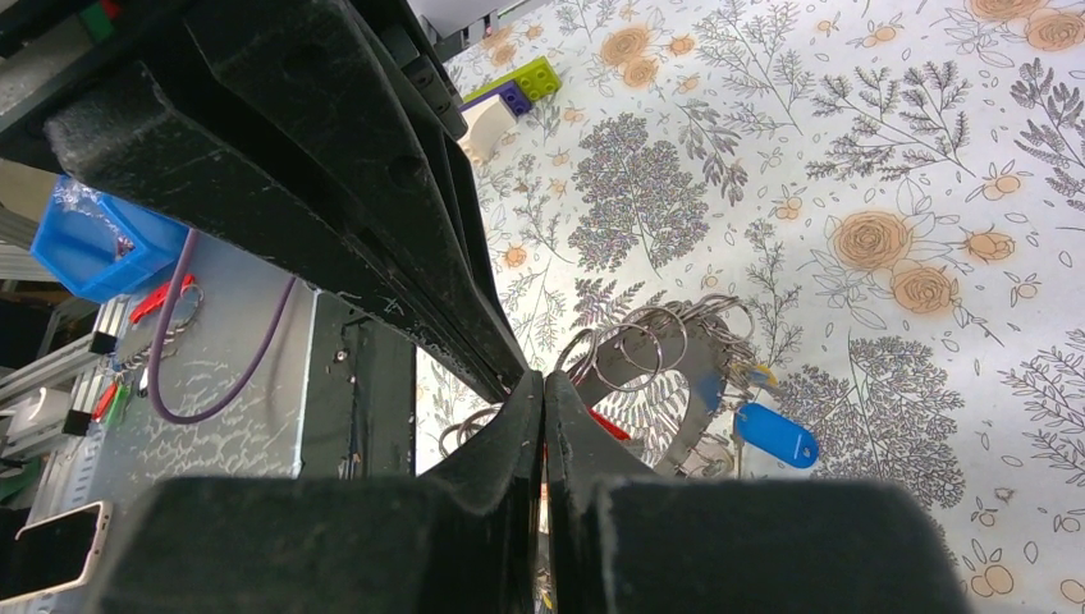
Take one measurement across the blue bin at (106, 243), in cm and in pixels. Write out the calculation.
Physical size ≈ 16.4 cm
Edge pixels: (41, 223), (158, 272)
Size in pixels = sqrt((158 - 41)^2 + (272 - 223)^2) = 127 px
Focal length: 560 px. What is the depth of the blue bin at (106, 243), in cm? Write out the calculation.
Depth = focal length * physical size / size in pixels = 560 * 16.4 / 127 = 72.3 cm
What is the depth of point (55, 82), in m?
0.085
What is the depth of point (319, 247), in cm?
12.2
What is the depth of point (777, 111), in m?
0.385
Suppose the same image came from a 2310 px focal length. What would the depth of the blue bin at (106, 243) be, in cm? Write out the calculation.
Depth = focal length * physical size / size in pixels = 2310 * 16.4 / 127 = 298.3 cm
